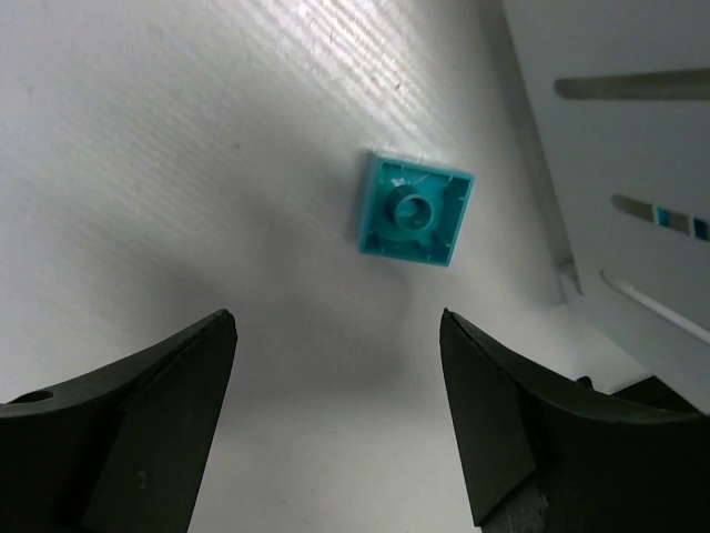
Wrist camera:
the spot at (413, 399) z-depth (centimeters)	19.8
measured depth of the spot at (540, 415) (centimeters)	7.2
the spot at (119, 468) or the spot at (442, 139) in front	spot at (119, 468)
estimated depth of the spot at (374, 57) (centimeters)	14.4
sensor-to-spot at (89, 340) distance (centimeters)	17.0
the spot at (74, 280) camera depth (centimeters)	16.0
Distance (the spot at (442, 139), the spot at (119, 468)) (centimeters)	13.6
